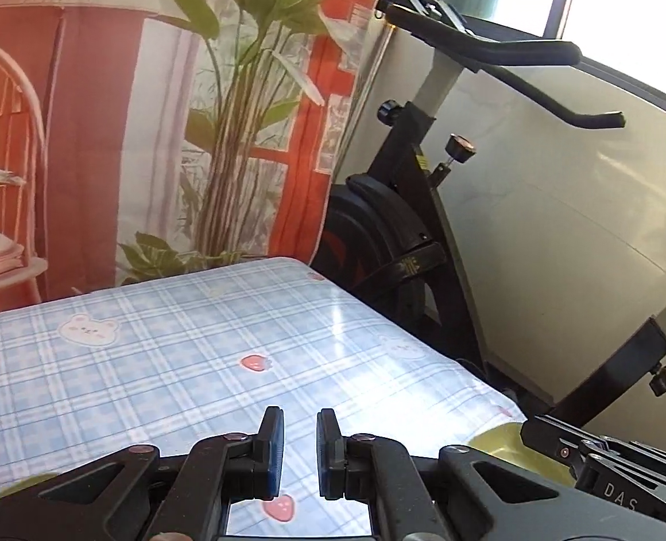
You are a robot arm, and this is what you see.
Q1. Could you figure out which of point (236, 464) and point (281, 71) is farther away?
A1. Point (281, 71).

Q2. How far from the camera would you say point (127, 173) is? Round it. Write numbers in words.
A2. Fifty-five centimetres.

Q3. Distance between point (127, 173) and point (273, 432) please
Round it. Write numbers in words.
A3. Fifty-five centimetres.

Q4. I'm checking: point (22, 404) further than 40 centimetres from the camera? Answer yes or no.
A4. No.

